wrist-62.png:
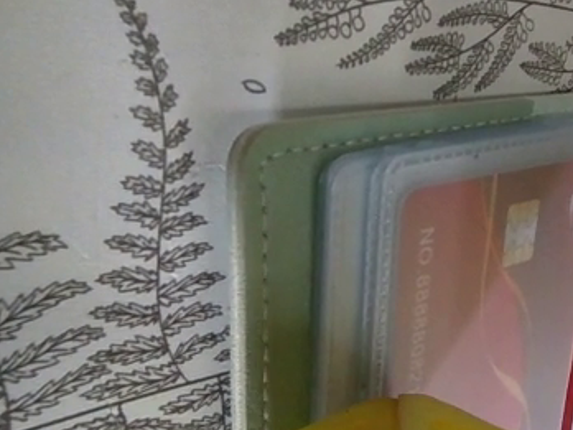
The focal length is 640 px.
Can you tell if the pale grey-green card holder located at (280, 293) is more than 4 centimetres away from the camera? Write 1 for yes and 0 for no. 1
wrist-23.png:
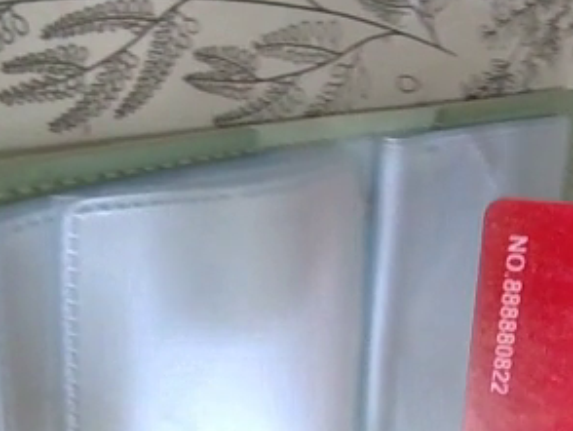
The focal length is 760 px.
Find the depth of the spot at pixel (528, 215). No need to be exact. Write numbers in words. Eleven centimetres.
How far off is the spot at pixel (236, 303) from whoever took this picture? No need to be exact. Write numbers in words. Eleven centimetres.
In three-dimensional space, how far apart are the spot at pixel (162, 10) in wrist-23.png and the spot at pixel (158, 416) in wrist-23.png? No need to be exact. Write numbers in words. Six centimetres.
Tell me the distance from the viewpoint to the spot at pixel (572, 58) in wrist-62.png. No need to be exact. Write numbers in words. Eleven centimetres.
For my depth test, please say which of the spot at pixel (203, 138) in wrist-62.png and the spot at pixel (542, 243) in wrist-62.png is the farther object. The spot at pixel (542, 243) in wrist-62.png.
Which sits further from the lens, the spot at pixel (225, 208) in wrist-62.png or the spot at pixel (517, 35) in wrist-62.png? The spot at pixel (517, 35) in wrist-62.png.
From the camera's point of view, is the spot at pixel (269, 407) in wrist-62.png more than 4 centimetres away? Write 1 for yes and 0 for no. 1
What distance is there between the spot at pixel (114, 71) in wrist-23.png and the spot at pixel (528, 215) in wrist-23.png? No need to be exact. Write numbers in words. Six centimetres.
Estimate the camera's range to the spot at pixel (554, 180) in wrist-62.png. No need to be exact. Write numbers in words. Eleven centimetres.
